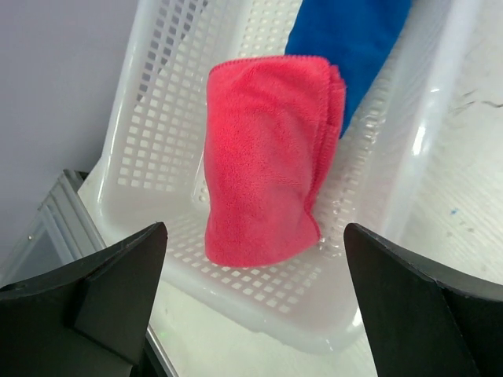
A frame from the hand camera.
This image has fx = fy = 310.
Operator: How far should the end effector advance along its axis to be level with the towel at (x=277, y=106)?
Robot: That'd be 10.7 cm.
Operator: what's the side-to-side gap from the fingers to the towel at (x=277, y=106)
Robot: Estimate: 1.5 cm right.
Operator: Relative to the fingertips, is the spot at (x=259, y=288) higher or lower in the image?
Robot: In the image, the spot at (x=259, y=288) appears lower than the fingertips.
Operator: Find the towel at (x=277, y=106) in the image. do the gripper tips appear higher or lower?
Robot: In the image, the gripper tips appear lower than the towel at (x=277, y=106).
